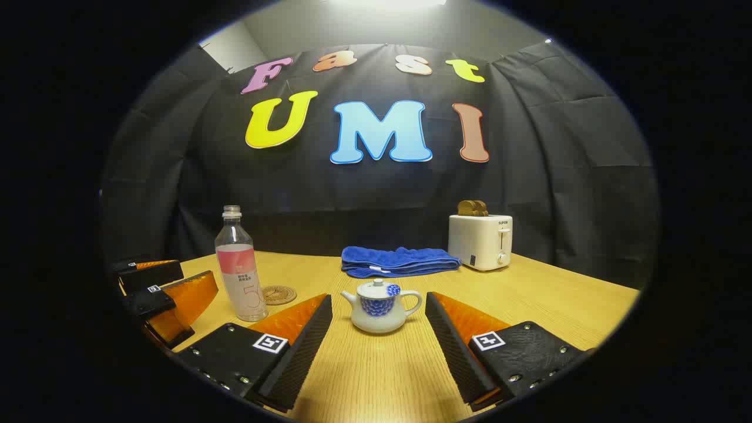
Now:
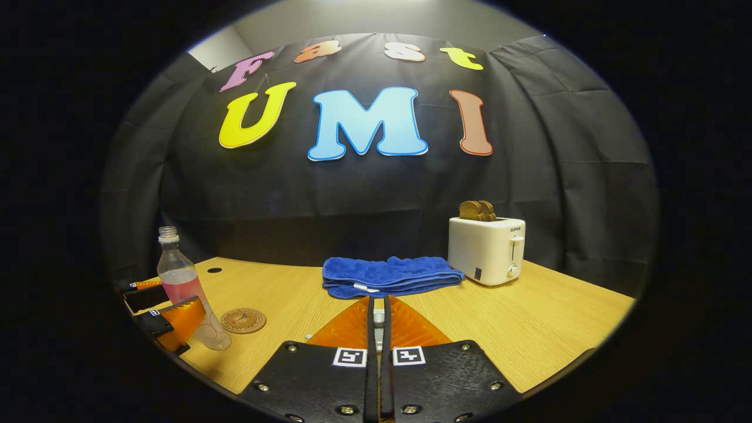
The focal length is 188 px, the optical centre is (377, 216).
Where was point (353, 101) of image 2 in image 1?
[369, 112]
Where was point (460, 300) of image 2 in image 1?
[459, 281]
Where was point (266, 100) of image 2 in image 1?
[290, 107]
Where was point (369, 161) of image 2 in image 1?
[383, 165]
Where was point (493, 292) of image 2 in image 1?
[486, 276]
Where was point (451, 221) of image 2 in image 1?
[451, 217]
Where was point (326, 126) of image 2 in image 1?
[346, 134]
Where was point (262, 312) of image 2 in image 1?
[292, 288]
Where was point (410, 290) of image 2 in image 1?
[416, 272]
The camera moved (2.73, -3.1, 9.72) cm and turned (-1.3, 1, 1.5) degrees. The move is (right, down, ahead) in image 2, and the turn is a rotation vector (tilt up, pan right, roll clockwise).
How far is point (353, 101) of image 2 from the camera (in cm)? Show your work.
Match in image 1: (369, 112)
Lens distortion: too large to triangulate
Depth by eye ≈ 54.4 cm
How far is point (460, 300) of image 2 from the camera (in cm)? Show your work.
Match in image 1: (459, 281)
Lens distortion: too large to triangulate
Depth by eye ≈ 31.1 cm
